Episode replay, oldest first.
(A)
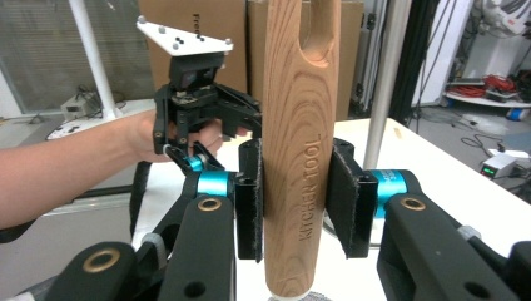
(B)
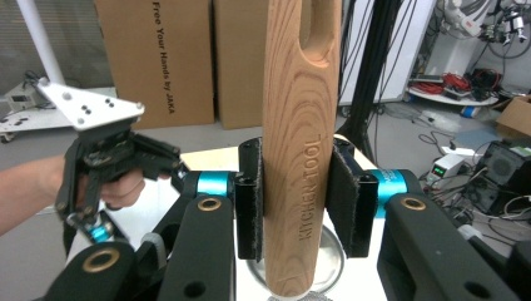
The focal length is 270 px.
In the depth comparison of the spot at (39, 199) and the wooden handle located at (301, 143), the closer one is the wooden handle located at (301, 143).
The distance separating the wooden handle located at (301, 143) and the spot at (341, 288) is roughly 0.35m.
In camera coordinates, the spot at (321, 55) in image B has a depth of 0.08m.
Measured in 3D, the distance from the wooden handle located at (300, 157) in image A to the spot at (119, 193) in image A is 1.59m.
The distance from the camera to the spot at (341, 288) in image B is 0.37m.
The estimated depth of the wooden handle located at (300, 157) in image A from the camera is 0.09m.
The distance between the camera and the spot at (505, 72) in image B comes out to 2.83m.
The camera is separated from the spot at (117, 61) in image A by 2.41m.
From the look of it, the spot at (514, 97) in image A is 2.36m from the camera.
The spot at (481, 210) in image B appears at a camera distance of 1.44m.
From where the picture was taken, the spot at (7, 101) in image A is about 2.26m away.
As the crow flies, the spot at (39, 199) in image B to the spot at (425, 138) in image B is 2.34m.
